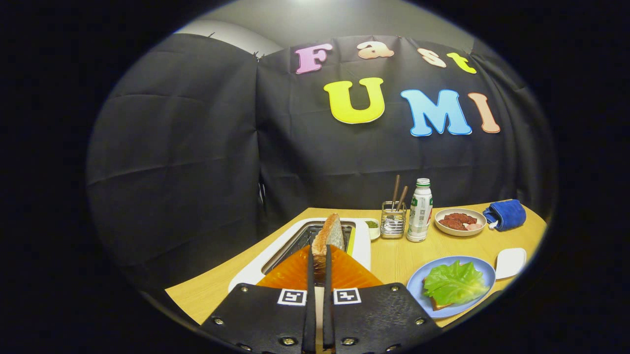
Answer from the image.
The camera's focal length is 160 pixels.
Q1. What's the z-distance of the point at (x=405, y=87) from the camera in inches?
A1. 24.0 inches.

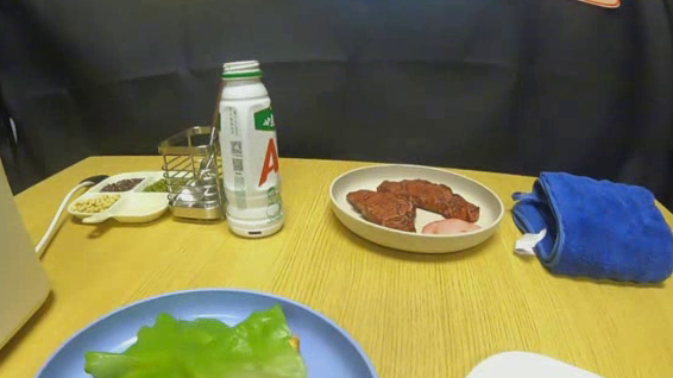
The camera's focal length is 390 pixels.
Q2. What's the z-distance of the point at (x=383, y=77) from the camera in inches?
A2. 27.3 inches.

